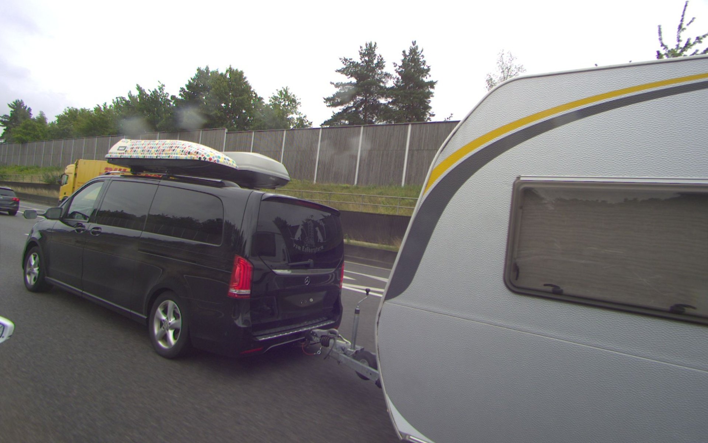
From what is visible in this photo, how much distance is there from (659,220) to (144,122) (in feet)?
170

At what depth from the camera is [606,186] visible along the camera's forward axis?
1738mm

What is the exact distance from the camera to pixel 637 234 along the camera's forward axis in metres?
1.66

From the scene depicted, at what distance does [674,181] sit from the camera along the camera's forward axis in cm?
161

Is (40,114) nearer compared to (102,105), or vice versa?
(102,105)

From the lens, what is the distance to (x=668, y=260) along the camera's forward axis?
1.57m

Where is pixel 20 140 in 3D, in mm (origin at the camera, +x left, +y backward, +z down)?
(61123, -66329, -15923)

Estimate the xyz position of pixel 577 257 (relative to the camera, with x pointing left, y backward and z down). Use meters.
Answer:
(-1.07, -1.76, 0.12)

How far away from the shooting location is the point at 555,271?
177cm

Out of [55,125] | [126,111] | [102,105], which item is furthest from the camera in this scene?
[55,125]

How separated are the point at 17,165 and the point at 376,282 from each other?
85.9 meters

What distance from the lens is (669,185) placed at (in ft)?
5.28

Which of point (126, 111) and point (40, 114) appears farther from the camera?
point (40, 114)

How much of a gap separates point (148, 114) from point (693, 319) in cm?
5406

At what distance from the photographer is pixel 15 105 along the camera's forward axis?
76060 millimetres

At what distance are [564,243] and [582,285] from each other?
0.21 metres

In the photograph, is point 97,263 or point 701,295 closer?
point 701,295

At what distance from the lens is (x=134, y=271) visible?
12.9 ft

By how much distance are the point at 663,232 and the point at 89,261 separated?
547 centimetres

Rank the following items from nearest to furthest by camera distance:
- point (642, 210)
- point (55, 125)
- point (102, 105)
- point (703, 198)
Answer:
1. point (703, 198)
2. point (642, 210)
3. point (102, 105)
4. point (55, 125)

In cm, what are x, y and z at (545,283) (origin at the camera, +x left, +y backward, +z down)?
(-93, -178, 25)

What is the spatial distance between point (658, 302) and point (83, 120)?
238ft

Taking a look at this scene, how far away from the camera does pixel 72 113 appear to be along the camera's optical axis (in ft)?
201
